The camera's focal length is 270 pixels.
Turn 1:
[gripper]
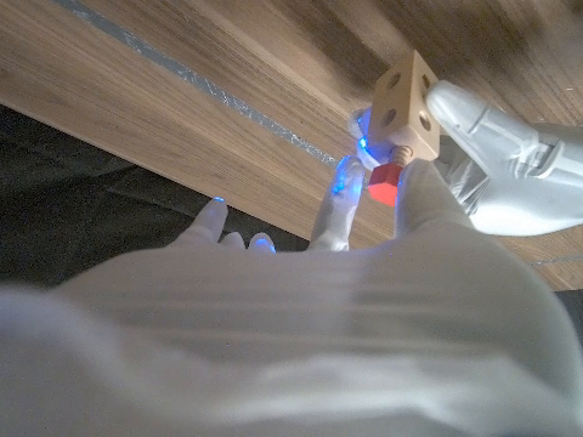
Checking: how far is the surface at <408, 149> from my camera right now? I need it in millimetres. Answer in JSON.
{"answer_mm": 160}
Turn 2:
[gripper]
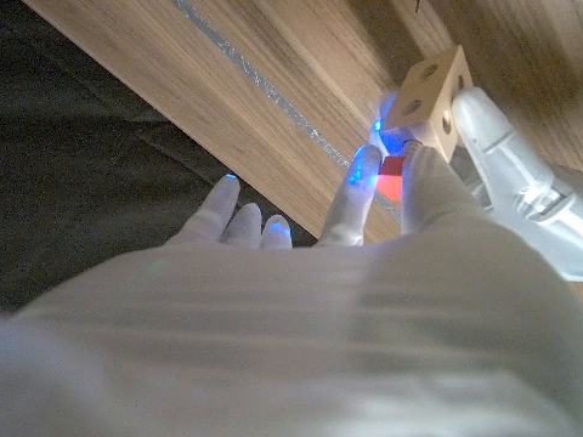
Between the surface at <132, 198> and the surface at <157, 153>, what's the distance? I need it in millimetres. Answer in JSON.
{"answer_mm": 94}
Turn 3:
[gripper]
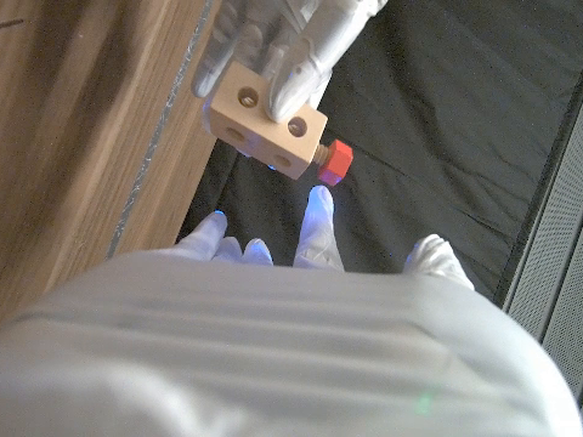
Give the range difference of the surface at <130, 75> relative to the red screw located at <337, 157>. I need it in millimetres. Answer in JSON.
{"answer_mm": 67}
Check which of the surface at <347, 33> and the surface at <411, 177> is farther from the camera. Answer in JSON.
{"answer": "surface at <411, 177>"}
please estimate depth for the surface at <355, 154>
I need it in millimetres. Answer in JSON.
{"answer_mm": 652}
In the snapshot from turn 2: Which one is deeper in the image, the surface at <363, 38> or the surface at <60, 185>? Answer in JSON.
{"answer": "surface at <60, 185>"}
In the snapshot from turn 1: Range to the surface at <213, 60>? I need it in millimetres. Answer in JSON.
{"answer_mm": 306}
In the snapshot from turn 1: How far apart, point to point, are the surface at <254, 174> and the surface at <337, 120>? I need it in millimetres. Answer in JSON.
{"answer_mm": 182}
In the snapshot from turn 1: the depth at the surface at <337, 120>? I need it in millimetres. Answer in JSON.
{"answer_mm": 349}
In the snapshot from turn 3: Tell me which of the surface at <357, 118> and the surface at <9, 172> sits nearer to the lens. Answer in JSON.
{"answer": "surface at <9, 172>"}
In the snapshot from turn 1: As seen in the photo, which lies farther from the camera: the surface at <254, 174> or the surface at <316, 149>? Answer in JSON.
{"answer": "surface at <254, 174>"}
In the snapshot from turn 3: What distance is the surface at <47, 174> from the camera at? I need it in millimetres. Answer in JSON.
{"answer_mm": 199}
